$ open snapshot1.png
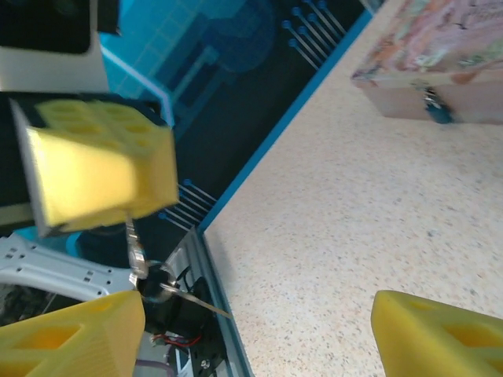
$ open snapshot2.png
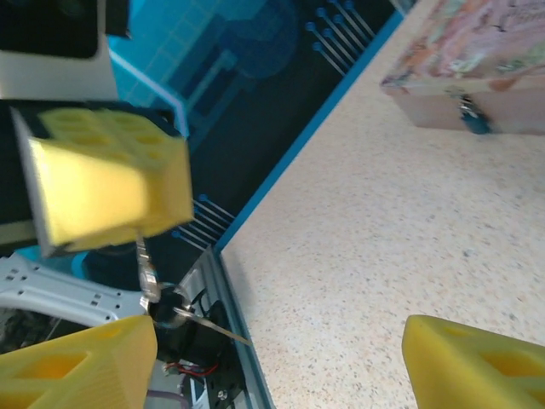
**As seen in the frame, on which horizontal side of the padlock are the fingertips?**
left

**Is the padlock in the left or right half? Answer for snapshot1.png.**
right

